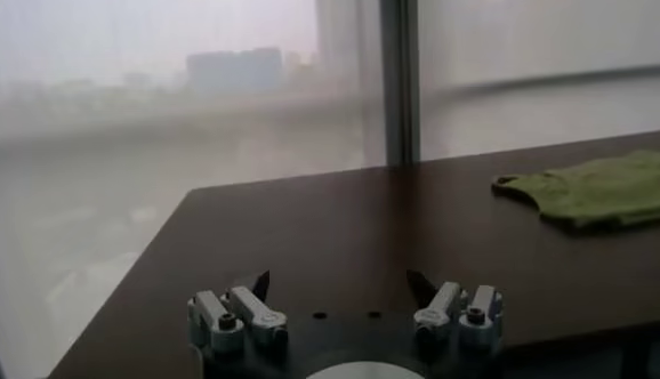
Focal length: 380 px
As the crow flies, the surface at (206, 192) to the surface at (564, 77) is 103.1 centimetres.
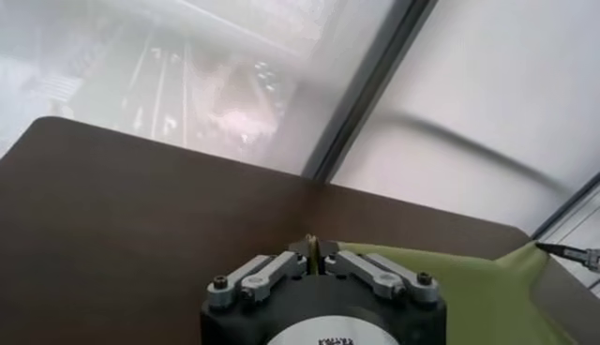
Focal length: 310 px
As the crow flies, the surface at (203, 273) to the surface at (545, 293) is 70.2 centimetres.
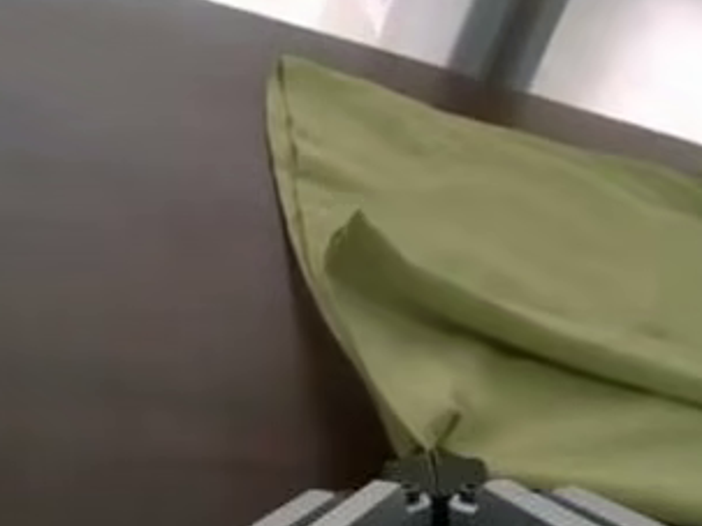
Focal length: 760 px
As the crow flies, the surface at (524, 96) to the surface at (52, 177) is 41.0 centimetres.
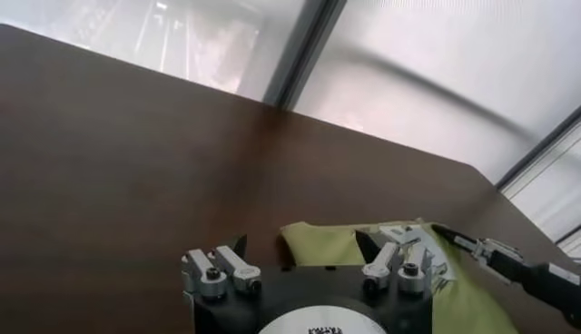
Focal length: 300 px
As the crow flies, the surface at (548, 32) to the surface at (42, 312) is 133.2 centimetres.
